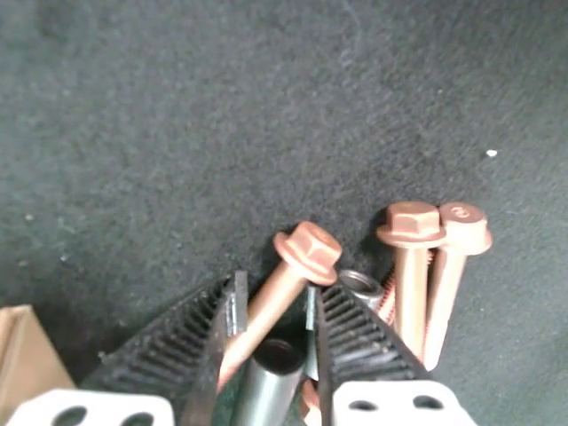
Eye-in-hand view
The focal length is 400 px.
**Is the surface at [500, 217] nearer the camera than the surface at [405, 398], or is it the reverse?**
The surface at [405, 398].

**From this vantage point, how far off is the surface at [129, 283]?**
Around 4.8 inches.

**how far away is the surface at [86, 76] from the camera in this shot**
Around 3.7 inches.

**Depth to the surface at [454, 98], please.**
Around 4.9 inches.

**Estimate the camera's range to the surface at [363, 382].**
Around 3.1 inches.

**Camera distance of the surface at [58, 201]?**
Around 4.1 inches.

